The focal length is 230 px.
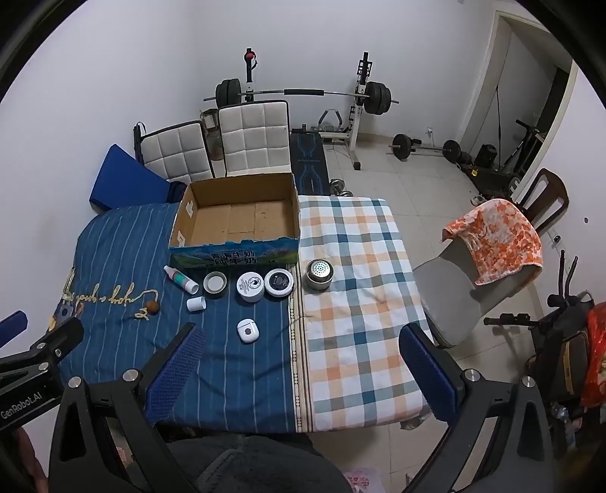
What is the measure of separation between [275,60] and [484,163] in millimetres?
2852

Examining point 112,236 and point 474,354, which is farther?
point 474,354

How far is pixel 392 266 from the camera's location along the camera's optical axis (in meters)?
0.619

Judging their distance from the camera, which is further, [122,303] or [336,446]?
[336,446]

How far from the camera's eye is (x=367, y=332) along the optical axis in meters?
0.522

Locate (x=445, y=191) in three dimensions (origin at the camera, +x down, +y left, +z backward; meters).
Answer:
(-0.669, -1.471, -1.988)

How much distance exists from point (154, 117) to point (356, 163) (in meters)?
1.727

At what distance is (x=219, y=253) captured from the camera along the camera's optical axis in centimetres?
55.1

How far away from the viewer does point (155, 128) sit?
106.3 cm

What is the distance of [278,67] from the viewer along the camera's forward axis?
5.264ft

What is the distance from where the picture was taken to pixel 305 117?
2050 millimetres

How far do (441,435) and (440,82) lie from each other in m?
3.064

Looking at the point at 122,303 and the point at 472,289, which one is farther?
the point at 472,289

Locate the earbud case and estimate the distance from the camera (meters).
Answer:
(247, 331), 0.506 meters

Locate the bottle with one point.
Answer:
[180,280]

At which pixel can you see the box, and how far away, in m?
(235,258), 0.580 m

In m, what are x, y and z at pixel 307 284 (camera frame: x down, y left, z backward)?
(0.069, -0.016, -0.588)

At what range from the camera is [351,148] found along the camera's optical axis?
84.13 inches

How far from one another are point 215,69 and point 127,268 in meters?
2.014

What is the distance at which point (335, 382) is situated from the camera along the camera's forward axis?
45.6cm
